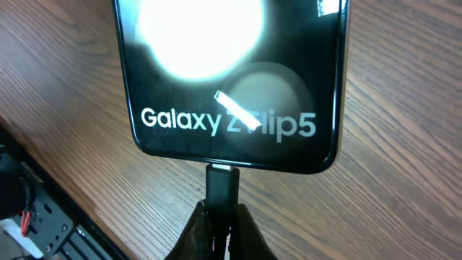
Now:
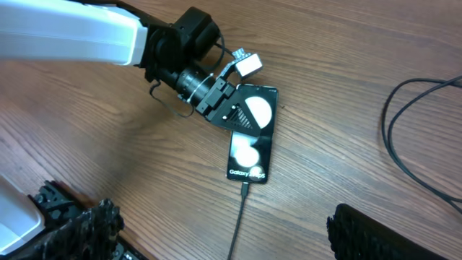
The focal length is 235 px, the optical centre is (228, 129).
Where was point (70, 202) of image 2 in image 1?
[3, 147]
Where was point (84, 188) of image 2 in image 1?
[27, 129]
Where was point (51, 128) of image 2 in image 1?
out of view
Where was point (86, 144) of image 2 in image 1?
[27, 64]
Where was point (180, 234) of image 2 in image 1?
[149, 217]
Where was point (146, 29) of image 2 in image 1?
out of view
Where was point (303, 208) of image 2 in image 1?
[325, 225]
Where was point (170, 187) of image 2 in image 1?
[141, 153]
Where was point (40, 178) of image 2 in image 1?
out of view
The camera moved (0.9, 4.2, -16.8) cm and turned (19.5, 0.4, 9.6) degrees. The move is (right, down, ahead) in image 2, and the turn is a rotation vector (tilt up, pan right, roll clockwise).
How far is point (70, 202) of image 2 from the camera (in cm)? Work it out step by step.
In image 1: (3, 147)
Lens distortion: small
With the camera's turn undone = (3, 147) rotated by (-19.5, -0.4, -9.6) degrees = (-14, 278)
Shift in x = -14 - 70 = -84 px
Pixels from centre = -14 - 228 = -242 px
Depth = (focal length * move right - pixels from centre * move ahead) / shift = (235 * 0.9 - (-242) * (-16.8)) / (-84) = (211.5 - 4065.6) / (-84) = -3854.1 / (-84) = 45.9 cm
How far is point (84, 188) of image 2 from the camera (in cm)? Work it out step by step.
In image 1: (27, 129)
Lens distortion: small
With the camera's turn undone = (27, 129) rotated by (-19.5, -0.4, -9.6) degrees = (16, 250)
Shift in x = 16 - 84 = -68 px
Pixels from centre = 16 - 228 = -212 px
Depth = (focal length * move right - pixels from centre * move ahead) / shift = (235 * 0.9 - (-212) * (-16.8)) / (-68) = (211.5 - 3561.6) / (-68) = -3350.1 / (-68) = 49.3 cm
